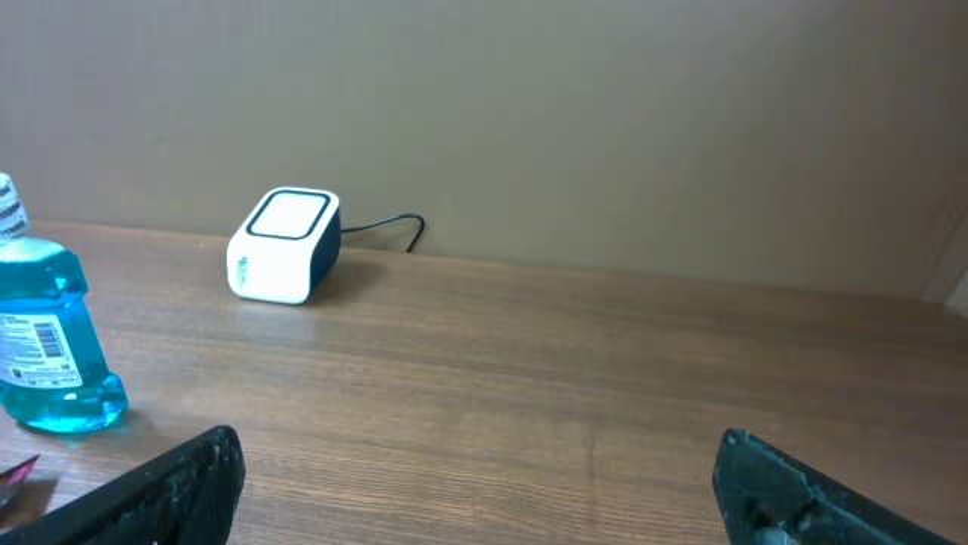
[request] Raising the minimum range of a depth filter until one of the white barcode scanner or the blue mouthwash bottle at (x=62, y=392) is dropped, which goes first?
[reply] The blue mouthwash bottle
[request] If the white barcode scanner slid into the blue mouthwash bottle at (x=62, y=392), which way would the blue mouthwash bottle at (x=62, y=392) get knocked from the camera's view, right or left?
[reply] Left
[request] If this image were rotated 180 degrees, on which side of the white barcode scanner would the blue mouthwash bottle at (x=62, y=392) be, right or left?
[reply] Right
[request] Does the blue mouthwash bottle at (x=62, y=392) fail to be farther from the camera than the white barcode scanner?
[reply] Yes
